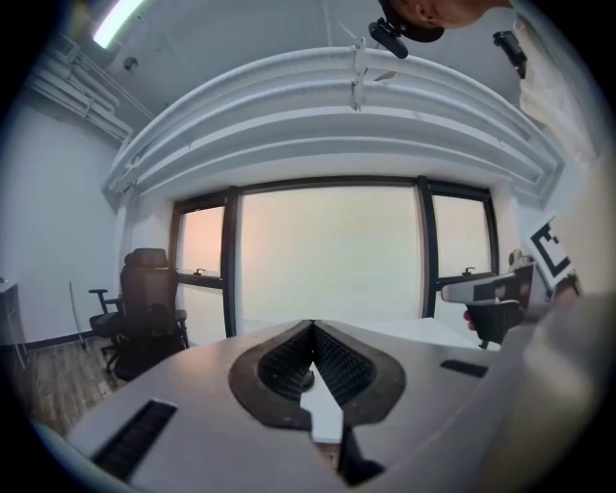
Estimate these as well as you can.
What's the distance to pixel (308,330) from the camera position? [centimeters] Tell me briefly.
Pixel (308,330) lies at roughly 9.8 cm from the camera.

Distance from pixel (308,330) to pixel (217,329)? [centimeters] Use a full sentence.
The actual distance between pixel (217,329) and pixel (308,330) is close to 175.4 cm.

Pixel (349,328) is how far from pixel (312,267)? [centimeters] Use a full sentence.
Measured in 3D, the distance from pixel (312,267) to pixel (349,328) is 113.3 cm.

is pixel (349,328) more distant from the lens than pixel (312,267)
(Y/N)
N.

Which is the far one, pixel (200,291) or pixel (344,283)? Use a full sentence.
In terms of distance to the camera, between pixel (200,291) and pixel (344,283) the larger belongs to pixel (200,291).

Are the camera and pixel (217,329) more than 290 cm apart? (Y/N)
N.

How far into the scene is pixel (430,205), counting from the camera? [centimeters] Tell me briefly.
The range from the camera to pixel (430,205) is 103.9 cm.

How far off is pixel (344,283) from pixel (430,205)? [centimeters] Tell me briefly.
From pixel (430,205) to pixel (344,283) it is 102.8 cm.

